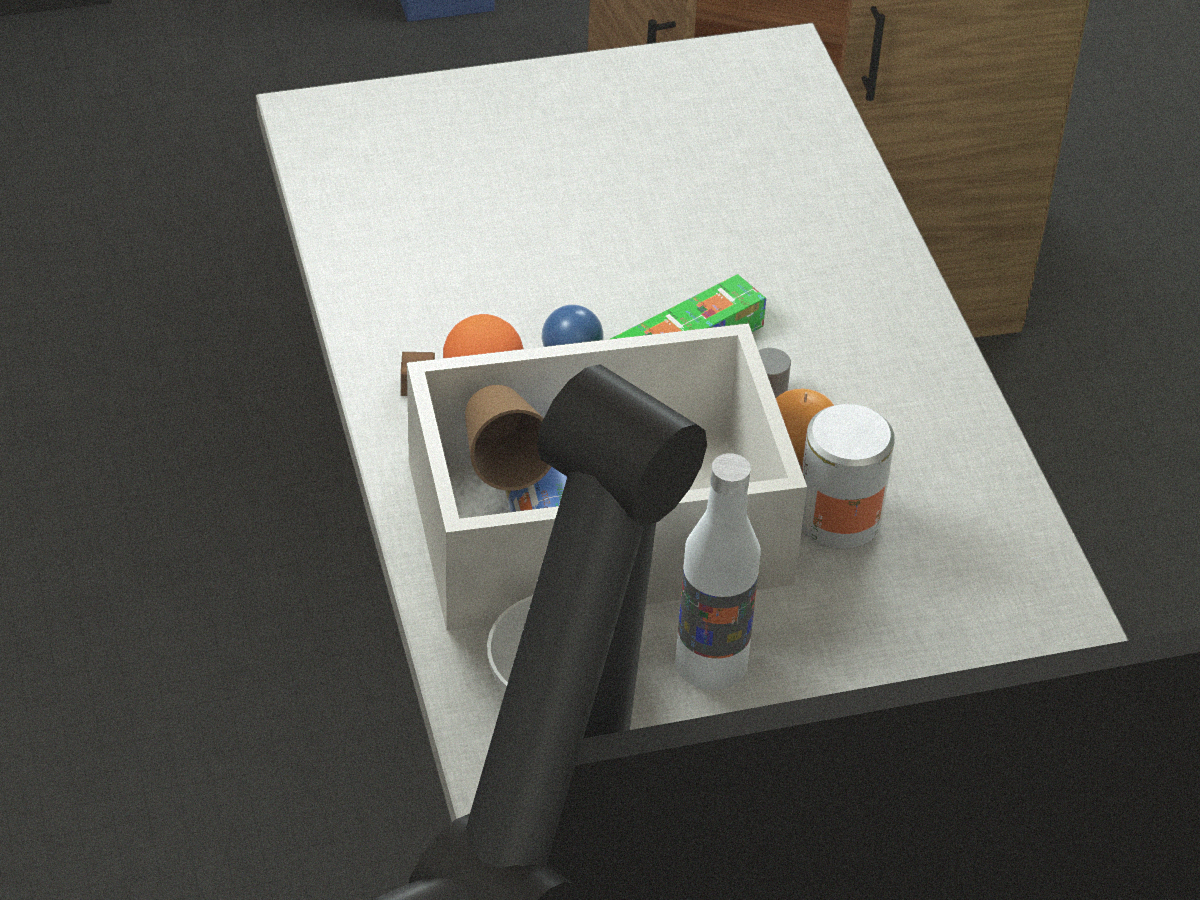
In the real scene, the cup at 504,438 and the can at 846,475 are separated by 0.30 m, point to point.
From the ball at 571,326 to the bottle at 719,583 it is 0.40 m.
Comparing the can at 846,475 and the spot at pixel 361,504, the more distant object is the spot at pixel 361,504.
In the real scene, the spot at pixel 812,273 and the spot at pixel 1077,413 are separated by 1.27 m, point to point.
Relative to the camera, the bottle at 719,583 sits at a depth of 2.21 m.
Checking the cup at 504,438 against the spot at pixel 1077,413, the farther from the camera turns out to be the spot at pixel 1077,413.
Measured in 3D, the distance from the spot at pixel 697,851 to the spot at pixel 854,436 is 0.58 m.
